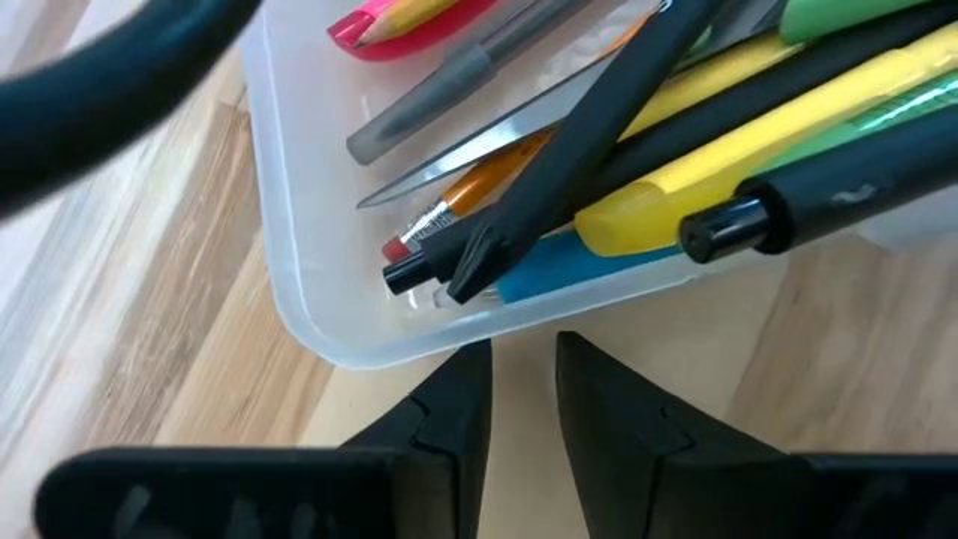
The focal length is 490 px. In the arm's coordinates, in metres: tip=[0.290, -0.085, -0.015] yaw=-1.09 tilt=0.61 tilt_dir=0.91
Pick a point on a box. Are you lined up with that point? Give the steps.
Box: pixel (300, 285)
Going straight down, the gripper lands at: (527, 359)
Gap right in the image ≈ -0.058 m
Gap up in the image ≈ 0.019 m
Image right, in the arm's axes = (cos(yaw), sin(yaw)) = (cos(-1.09), sin(-1.09)) = (0.462, -0.887)
Image up, in the arm's axes = (-sin(yaw), cos(yaw)) = (0.887, 0.462)
Move = gap right × image right + gap up × image up = -0.058 × (0.462, -0.887) + 0.019 × (0.887, 0.462) = (-0.010, 0.060) m
Goal = tip + move = (0.290, -0.085) + (-0.010, 0.060) = (0.280, -0.025) m
Distance to move = √((-0.010)² + 0.060²) = 0.061 m
Lined up (within 0.02 m)? 0.061 ≥ 0.02, so no
